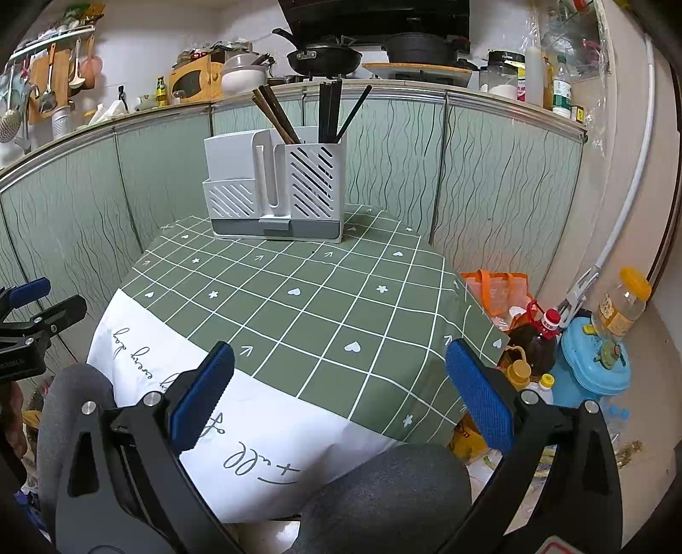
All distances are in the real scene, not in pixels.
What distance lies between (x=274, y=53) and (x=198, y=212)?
106.7 cm

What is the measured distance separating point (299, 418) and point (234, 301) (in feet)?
0.558

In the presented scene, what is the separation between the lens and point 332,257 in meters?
0.387

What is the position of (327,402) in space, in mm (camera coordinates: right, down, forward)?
(-9, 109, 200)

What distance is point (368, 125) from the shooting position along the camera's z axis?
688 mm

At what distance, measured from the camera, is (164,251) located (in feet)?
1.323

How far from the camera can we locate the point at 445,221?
739 mm

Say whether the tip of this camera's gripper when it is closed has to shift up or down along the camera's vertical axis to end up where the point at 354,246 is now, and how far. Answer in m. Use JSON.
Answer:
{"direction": "up", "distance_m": 0.077}

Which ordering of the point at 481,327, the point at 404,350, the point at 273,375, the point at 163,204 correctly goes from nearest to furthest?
the point at 273,375
the point at 404,350
the point at 481,327
the point at 163,204

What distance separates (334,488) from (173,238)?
19.47 inches

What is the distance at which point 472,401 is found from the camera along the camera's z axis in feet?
0.263

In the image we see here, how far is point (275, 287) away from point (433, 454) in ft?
0.864

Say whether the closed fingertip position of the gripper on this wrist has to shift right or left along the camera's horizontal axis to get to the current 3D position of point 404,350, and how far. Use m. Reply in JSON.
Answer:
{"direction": "right", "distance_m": 0.064}

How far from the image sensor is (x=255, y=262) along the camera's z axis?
37.6 cm

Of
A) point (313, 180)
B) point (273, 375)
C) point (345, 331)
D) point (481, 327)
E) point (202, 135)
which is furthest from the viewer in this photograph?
point (202, 135)

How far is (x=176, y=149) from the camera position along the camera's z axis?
0.767 m

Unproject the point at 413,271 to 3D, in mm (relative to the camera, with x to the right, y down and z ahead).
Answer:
(105, -1, 358)

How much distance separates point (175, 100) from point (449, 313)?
5.050ft

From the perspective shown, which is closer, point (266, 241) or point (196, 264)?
point (196, 264)

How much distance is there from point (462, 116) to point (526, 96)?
10.39 inches

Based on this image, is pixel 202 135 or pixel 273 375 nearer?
pixel 273 375

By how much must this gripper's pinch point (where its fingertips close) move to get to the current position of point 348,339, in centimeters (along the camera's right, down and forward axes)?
(0.8, 3.2, 13.0)

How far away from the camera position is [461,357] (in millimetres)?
95

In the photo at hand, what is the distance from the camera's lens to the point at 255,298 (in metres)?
0.308

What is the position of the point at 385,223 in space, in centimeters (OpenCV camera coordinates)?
(9.1, -9.3, 49.5)

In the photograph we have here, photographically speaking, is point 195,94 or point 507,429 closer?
point 507,429

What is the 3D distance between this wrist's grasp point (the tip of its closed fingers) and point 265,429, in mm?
118
